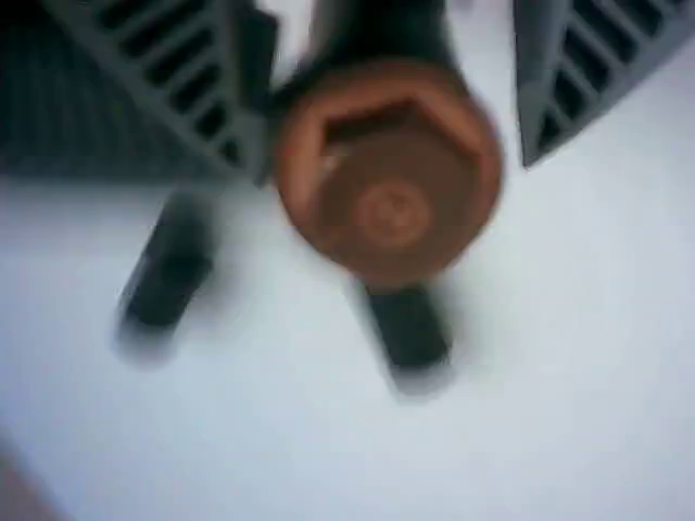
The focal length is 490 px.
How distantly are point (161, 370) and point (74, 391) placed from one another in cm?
3.0

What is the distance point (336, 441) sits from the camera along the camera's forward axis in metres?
0.207

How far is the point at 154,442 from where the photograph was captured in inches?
7.15

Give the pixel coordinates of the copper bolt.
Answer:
(384, 191)

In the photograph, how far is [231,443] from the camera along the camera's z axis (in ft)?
0.628

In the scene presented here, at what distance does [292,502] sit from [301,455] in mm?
17

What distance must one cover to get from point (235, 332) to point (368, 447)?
2.96 inches

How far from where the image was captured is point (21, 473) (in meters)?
0.162

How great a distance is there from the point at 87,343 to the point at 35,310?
0.89 inches

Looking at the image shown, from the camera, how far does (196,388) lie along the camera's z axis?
196 millimetres

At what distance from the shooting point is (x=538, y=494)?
23.2 centimetres

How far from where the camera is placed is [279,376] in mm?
210

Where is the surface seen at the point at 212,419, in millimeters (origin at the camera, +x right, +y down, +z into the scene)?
(-48, 64, 193)

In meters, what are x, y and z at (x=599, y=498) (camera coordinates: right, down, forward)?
(0.130, 0.121, 0.244)

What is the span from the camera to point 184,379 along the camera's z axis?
195mm
